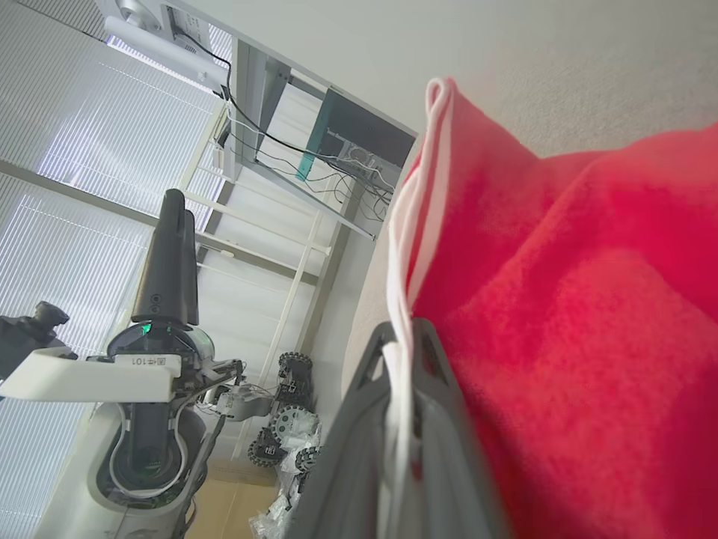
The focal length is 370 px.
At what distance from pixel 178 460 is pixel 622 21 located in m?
0.38

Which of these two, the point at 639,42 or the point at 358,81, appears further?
the point at 358,81

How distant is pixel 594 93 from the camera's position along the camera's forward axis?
21.7 cm

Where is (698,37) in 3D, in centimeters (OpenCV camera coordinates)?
(16.5, -11.4, 15.7)

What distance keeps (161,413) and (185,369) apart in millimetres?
27

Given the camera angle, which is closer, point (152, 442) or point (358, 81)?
point (152, 442)

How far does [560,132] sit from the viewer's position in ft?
0.77

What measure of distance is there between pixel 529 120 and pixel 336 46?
67.9 centimetres

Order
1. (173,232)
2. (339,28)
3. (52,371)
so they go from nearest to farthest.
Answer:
1. (52,371)
2. (173,232)
3. (339,28)

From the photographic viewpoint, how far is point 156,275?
0.715 ft

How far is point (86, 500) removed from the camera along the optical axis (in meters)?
0.20

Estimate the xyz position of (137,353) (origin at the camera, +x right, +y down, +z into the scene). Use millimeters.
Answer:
(-116, 45, 207)

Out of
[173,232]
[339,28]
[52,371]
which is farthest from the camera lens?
[339,28]

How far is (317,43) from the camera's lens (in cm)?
83.3

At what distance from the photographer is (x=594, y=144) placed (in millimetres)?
198

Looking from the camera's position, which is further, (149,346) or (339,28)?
(339,28)

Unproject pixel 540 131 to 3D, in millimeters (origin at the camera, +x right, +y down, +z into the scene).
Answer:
(134, -102, 260)

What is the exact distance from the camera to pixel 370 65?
831mm

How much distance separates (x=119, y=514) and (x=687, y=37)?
382 millimetres

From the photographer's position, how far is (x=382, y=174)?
5.057 ft

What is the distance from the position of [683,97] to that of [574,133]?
69mm

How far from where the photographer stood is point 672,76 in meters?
0.16

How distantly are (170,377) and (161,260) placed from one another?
0.07 meters
